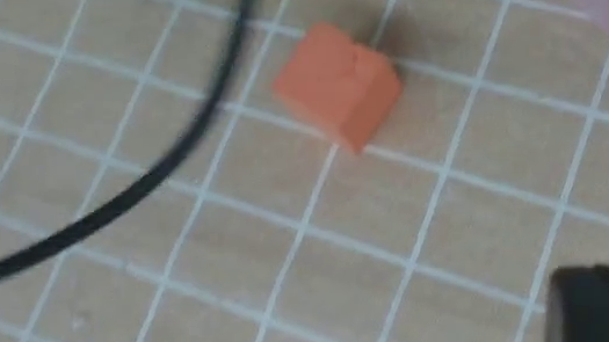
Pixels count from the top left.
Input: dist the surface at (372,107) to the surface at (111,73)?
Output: The estimated distance from the surface at (111,73) to the surface at (372,107) is 0.136 meters.
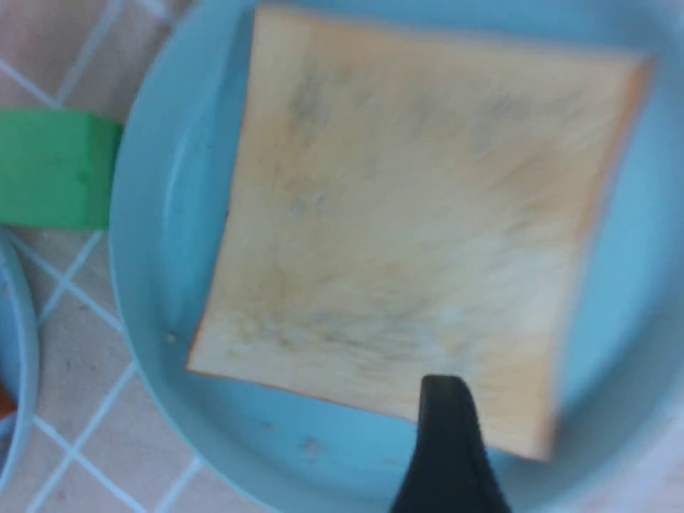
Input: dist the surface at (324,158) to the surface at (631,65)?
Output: The estimated distance from the surface at (631,65) to the surface at (324,158) is 0.090 meters.
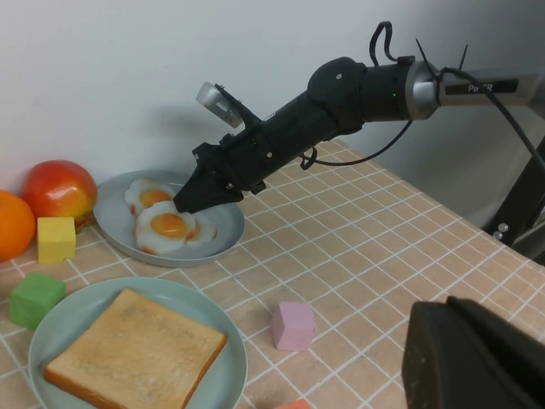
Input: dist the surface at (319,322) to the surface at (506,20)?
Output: The estimated distance from the surface at (506,20) to the surface at (319,322) is 0.969 meters.
